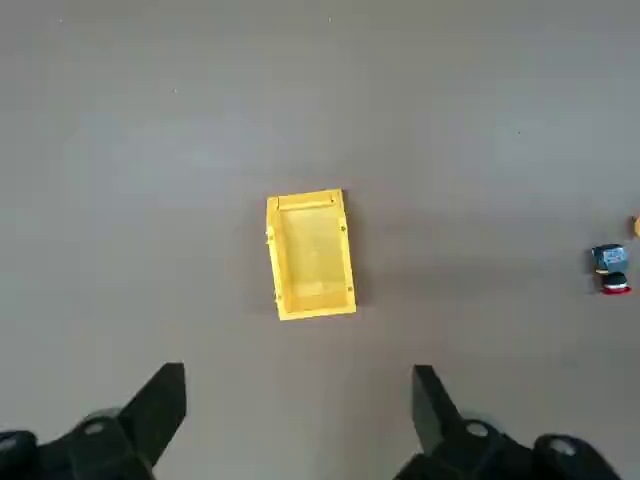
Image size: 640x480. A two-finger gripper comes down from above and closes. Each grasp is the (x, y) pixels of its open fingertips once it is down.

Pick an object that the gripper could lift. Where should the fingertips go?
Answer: [[325, 240], [363, 251]]

